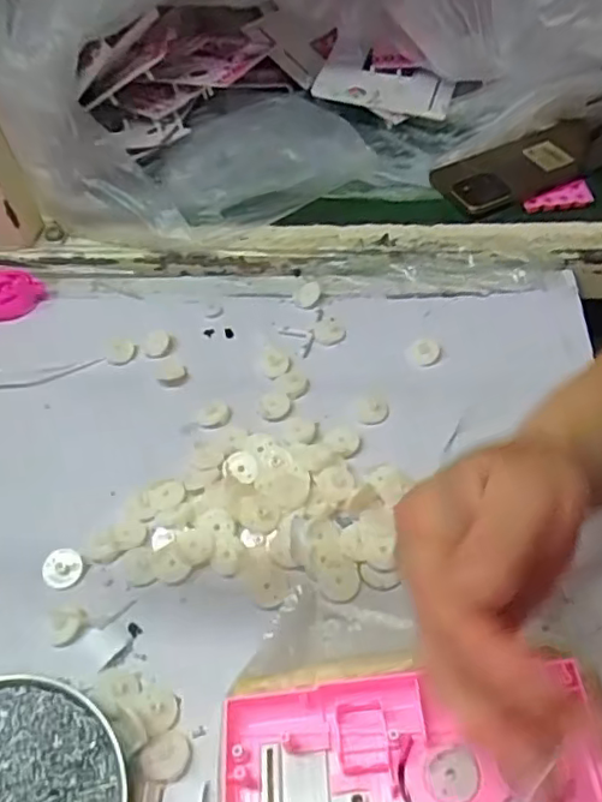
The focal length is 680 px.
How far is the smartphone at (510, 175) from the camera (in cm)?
61.9
